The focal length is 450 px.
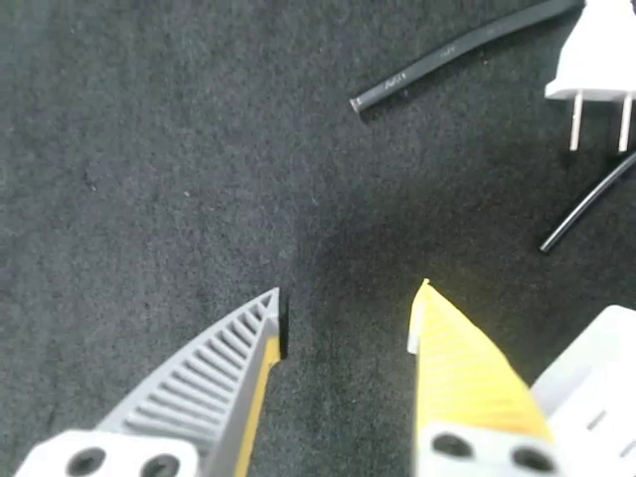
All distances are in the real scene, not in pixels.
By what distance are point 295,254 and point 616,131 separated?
9.9 centimetres

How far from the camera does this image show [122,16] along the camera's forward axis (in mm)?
134

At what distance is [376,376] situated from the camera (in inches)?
5.64

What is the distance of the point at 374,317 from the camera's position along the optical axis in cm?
14.1

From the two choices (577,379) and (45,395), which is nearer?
(577,379)

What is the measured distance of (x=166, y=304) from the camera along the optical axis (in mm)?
144

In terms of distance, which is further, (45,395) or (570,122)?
(45,395)

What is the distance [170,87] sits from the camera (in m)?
0.14

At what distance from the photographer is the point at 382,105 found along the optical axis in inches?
5.21

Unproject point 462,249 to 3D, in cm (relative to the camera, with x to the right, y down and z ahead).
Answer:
(4.7, 0.5, 13.6)

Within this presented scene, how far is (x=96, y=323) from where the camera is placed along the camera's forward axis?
0.15 m

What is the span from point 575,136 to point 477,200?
0.03 metres

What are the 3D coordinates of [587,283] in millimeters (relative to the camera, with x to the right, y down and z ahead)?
(84, 15, 136)

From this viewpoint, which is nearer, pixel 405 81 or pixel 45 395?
pixel 405 81

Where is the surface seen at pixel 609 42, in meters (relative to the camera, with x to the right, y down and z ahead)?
(0.077, -0.048, 0.114)

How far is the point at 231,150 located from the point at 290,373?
7.2 centimetres

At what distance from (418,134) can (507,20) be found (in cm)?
3.9

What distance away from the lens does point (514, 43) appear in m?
0.13

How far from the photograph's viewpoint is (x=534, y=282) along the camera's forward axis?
137mm

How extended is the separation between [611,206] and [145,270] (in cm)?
14.2

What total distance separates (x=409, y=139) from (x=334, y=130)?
0.02 metres
